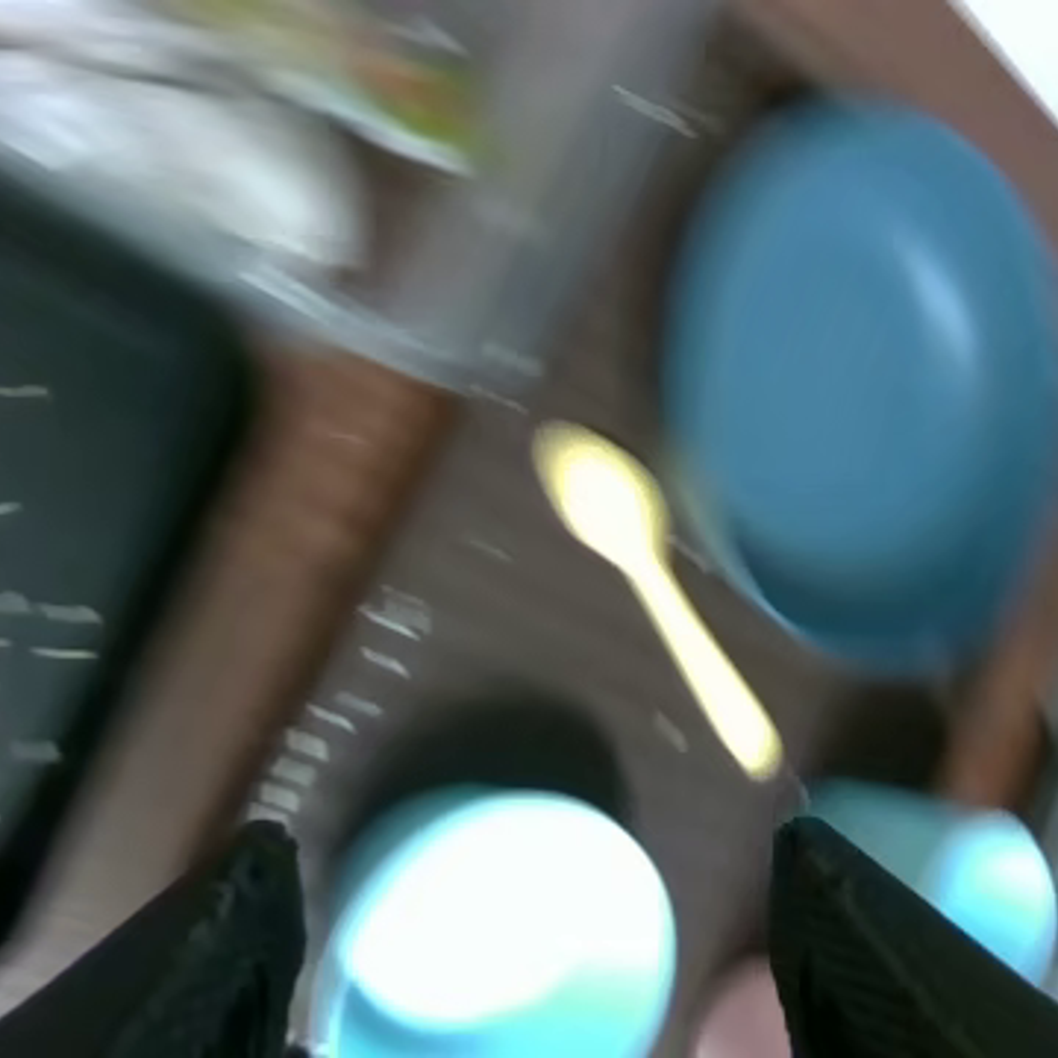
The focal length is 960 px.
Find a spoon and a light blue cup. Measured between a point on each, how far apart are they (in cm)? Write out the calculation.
Spoon: pixel (598, 483), depth ≈ 34.5 cm
Light blue cup: pixel (501, 941), depth ≈ 34.5 cm
Offset across the image ≈ 17.0 cm
Depth offset = 34.5 - 34.5 = 0.0 cm
Distance = sqrt(offset across the image^2 + depth offset^2) = sqrt(17.0^2 + 0.0^2) = 17.0 cm
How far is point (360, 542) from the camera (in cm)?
30.8
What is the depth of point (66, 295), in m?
0.258
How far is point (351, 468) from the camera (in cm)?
30.5
